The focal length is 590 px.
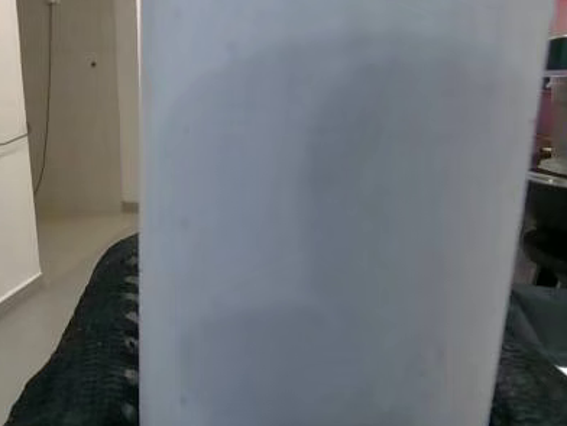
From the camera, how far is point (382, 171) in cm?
5.9

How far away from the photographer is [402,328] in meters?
0.062

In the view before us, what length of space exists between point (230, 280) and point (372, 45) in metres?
0.026

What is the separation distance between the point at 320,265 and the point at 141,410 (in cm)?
2.4

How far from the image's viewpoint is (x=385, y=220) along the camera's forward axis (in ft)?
0.197

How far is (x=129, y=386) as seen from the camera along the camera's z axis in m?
0.061

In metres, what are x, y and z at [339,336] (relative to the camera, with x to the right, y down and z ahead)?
(0.005, 0.012, 0.060)

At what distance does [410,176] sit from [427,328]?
16 mm

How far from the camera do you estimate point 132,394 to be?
6.1cm

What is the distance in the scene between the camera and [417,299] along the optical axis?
6.2 centimetres

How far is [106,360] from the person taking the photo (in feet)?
0.205

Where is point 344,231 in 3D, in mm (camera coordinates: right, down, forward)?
(6, 2, 60)

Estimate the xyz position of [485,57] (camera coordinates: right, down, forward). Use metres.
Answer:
(0.019, -0.015, 0.059)

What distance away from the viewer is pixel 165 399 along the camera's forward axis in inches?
2.28

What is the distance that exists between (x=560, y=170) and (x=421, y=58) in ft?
3.293

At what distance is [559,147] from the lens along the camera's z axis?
995mm
